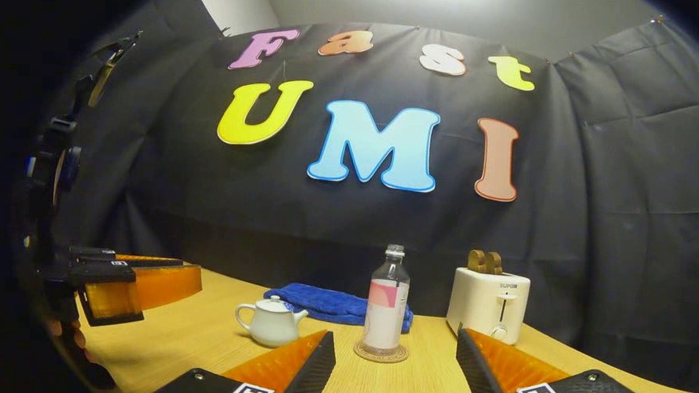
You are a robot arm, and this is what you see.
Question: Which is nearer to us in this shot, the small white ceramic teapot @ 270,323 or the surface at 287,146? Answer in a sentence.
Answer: Of the surface at 287,146 and the small white ceramic teapot @ 270,323, the one nearer the lens is the small white ceramic teapot @ 270,323.

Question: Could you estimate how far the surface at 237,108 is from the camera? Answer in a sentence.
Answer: Relative to the camera, the surface at 237,108 sits at a depth of 71 cm.

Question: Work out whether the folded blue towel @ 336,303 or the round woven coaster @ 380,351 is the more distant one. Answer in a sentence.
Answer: Given the folded blue towel @ 336,303 and the round woven coaster @ 380,351, the farther one from the lens is the folded blue towel.

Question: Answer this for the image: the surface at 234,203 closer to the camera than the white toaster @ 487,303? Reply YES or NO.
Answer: NO.

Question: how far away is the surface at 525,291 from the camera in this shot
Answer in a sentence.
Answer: The scene depth at the surface at 525,291 is 30 cm.

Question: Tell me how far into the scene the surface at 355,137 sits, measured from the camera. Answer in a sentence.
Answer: The distance from the camera to the surface at 355,137 comes out to 63 cm.

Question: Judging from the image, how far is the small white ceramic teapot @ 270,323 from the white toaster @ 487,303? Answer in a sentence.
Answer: A string stretched from the small white ceramic teapot @ 270,323 to the white toaster @ 487,303 would measure 33 cm.

